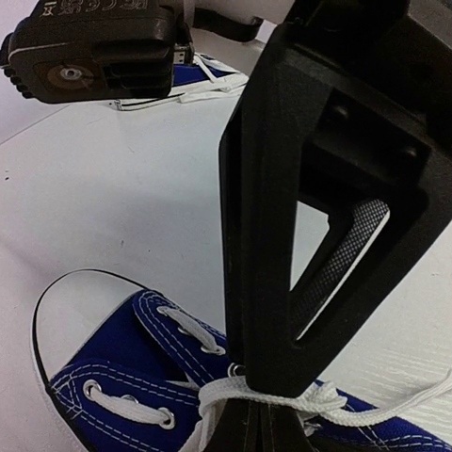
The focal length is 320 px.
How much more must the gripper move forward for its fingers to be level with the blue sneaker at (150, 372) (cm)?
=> 1.4 cm
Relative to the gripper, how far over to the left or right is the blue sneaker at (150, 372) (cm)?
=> 4.6 cm left
